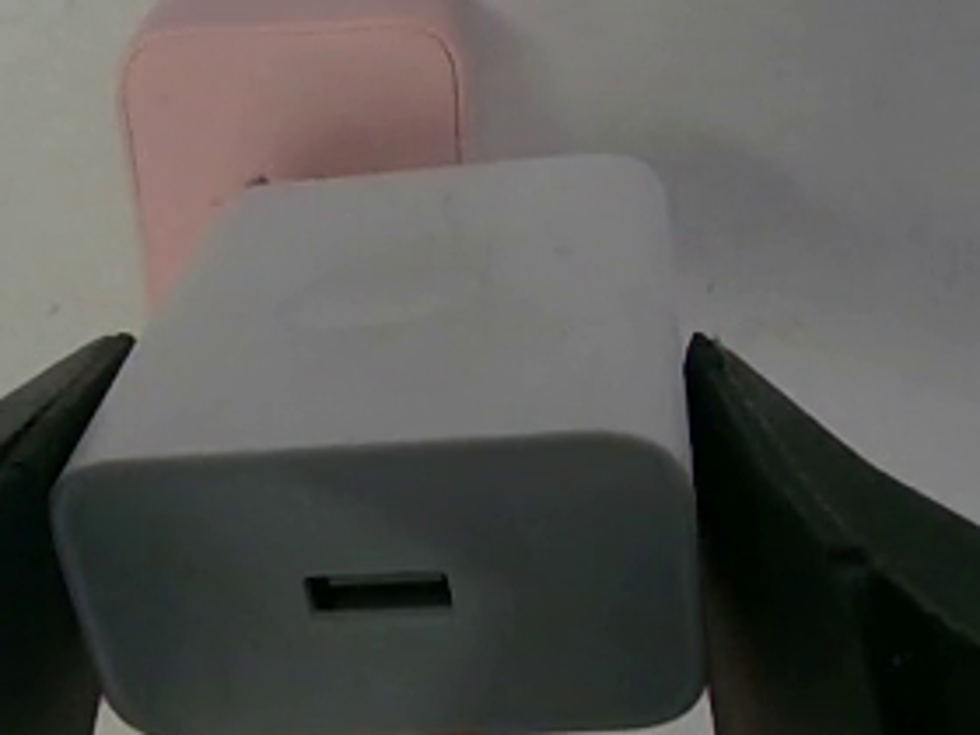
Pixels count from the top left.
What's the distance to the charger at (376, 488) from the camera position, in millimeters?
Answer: 109 mm or so.
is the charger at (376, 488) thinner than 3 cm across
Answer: nope
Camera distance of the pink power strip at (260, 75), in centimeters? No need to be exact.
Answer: Approximately 17 cm.
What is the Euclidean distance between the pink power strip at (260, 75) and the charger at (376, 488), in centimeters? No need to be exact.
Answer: My estimate is 7 cm.
